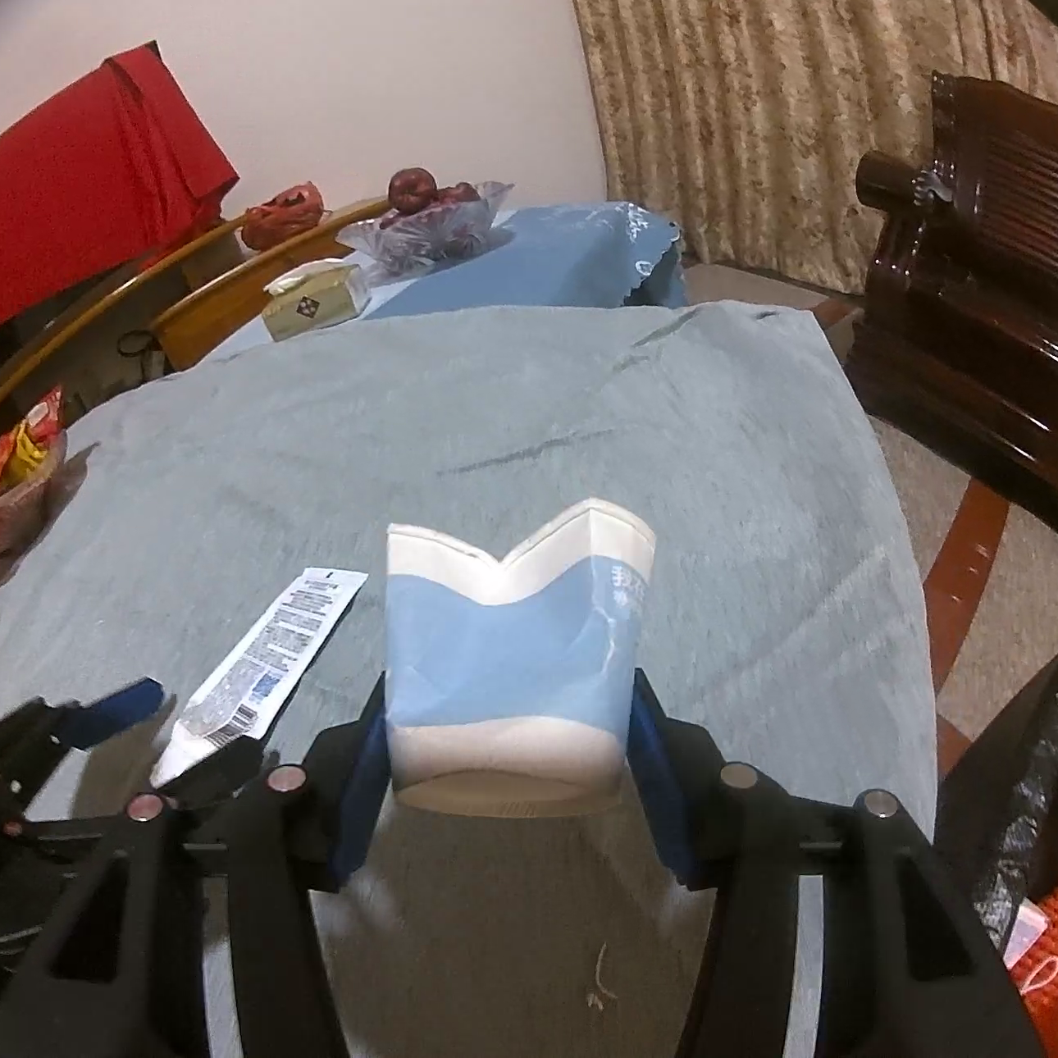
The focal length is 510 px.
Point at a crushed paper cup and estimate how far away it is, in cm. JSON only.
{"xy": [508, 689], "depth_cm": 9.7}
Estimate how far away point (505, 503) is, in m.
0.240
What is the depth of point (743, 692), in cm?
14.9
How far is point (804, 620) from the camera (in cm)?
15.4
